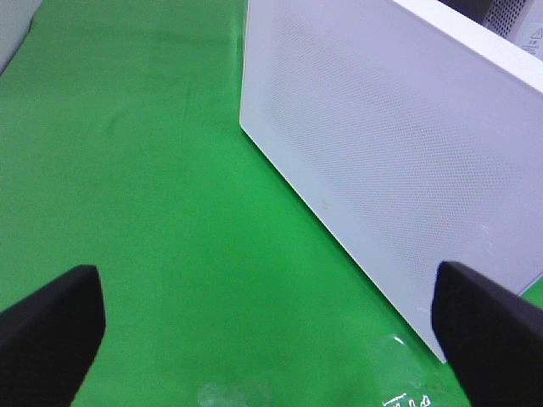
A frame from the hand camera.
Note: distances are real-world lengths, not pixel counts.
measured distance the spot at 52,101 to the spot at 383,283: 46.4 cm
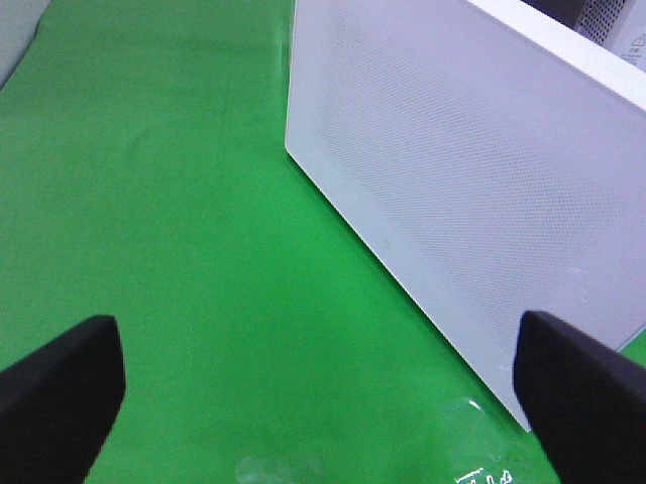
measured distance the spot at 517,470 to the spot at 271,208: 29.4 cm
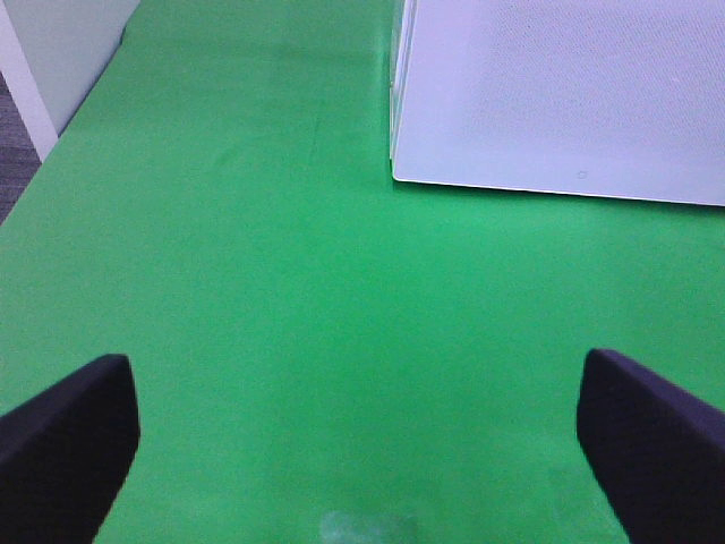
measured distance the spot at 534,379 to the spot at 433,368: 7.0 cm
